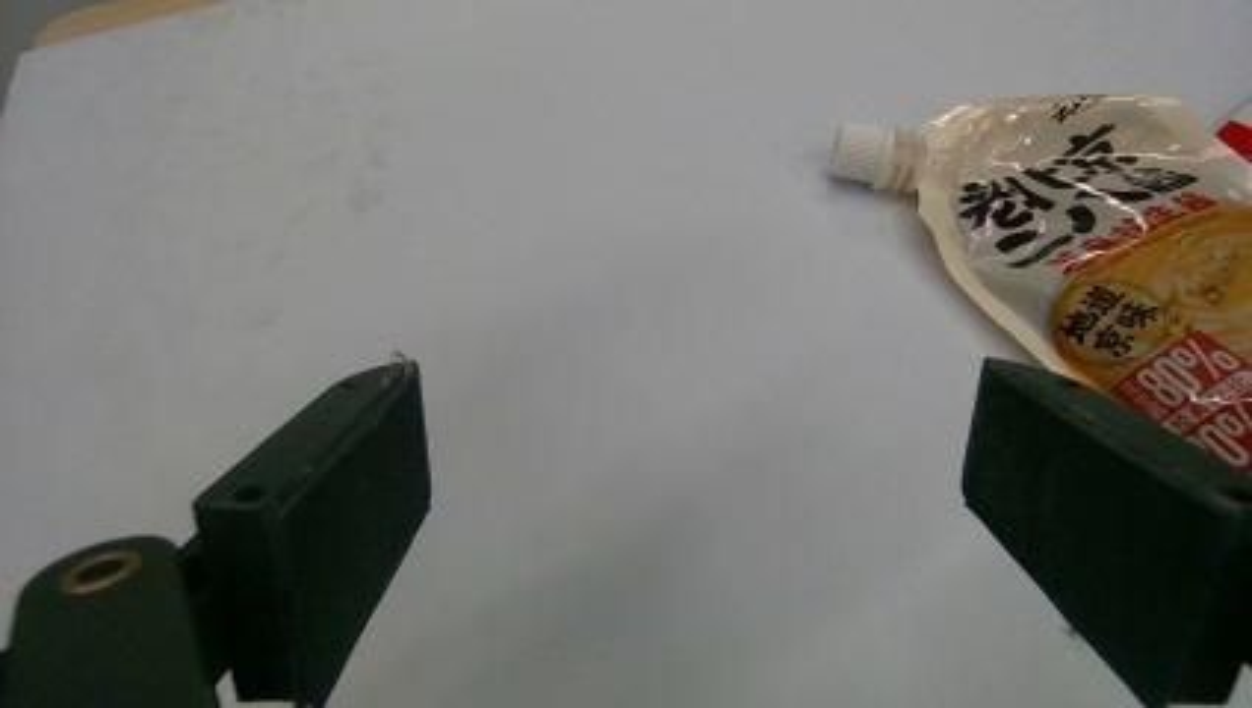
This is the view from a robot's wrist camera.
**Question:** Would a 0.03m slot accommodate the smooth white plastic cap widthwise?
**Answer:** yes

**Question:** Let me know the depth of the packet at pixel x=1085, y=190.
**Answer:** 0.190m

**Question:** From the camera, how far is the smooth white plastic cap?
**Answer:** 0.204m

